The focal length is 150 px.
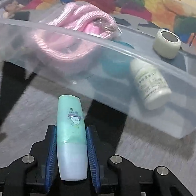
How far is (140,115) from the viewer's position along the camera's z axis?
13.5 cm

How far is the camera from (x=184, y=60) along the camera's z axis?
19.7cm

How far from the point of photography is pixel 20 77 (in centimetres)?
16.6

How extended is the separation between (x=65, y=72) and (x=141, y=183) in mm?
111

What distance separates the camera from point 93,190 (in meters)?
0.107

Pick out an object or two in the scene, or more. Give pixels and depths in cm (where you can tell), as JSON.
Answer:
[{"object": "pink rope", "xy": [84, 19]}, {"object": "tape roll", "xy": [167, 44], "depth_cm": 17.9}, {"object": "mint green tube", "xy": [71, 124], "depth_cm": 10.9}, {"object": "white bottle", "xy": [150, 84], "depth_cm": 10.0}, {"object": "clear plastic bin", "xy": [183, 119]}]

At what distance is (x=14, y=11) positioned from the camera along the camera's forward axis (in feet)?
0.535

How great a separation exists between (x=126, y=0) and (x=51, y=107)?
18.4 centimetres

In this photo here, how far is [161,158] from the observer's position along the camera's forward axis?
0.124 meters

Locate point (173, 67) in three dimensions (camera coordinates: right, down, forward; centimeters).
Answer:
(4.6, -1.8, 8.3)

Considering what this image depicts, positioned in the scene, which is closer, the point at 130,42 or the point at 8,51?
the point at 8,51

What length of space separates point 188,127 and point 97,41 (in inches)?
4.01

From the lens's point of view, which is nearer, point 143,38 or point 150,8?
point 150,8

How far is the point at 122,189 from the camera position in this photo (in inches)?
2.34

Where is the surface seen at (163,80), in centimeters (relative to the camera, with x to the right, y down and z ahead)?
(4.2, -1.1, 9.1)

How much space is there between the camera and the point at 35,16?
205 mm

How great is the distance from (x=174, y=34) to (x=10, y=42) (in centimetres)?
22.4
